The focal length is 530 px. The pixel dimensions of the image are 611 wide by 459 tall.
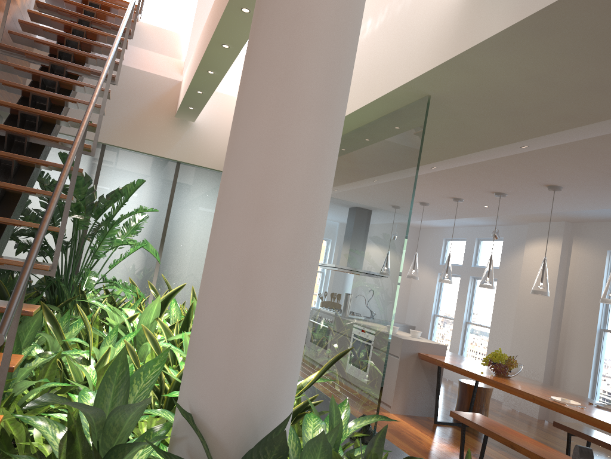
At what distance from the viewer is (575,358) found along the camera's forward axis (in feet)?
22.6

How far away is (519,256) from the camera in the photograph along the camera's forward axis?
8190mm

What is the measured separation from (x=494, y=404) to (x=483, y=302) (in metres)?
1.85

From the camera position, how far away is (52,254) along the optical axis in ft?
12.7

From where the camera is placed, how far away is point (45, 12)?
4493mm

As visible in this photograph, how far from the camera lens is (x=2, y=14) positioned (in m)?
3.85

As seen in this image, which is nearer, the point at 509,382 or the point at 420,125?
the point at 420,125

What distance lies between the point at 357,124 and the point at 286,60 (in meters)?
1.75

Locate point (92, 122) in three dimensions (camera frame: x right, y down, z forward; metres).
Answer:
(-2.10, -1.06, 5.24)

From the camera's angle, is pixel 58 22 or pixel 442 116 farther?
pixel 58 22

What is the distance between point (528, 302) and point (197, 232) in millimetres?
4931

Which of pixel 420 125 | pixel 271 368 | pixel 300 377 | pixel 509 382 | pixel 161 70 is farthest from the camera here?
pixel 161 70

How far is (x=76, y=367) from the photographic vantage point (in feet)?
8.48

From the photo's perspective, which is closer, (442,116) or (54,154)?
(442,116)

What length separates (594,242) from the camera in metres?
6.95

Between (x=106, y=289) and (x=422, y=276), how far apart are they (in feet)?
24.2

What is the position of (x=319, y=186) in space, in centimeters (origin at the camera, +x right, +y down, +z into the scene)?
(4, -12, 146)

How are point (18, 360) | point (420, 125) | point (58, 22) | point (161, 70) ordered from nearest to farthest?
1. point (18, 360)
2. point (420, 125)
3. point (58, 22)
4. point (161, 70)

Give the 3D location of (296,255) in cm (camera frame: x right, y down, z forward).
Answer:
(-2, 7, 142)

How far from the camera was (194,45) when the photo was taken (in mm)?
5636

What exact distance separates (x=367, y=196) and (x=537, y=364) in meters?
5.62

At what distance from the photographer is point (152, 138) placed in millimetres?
5425

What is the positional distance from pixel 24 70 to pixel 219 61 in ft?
4.17
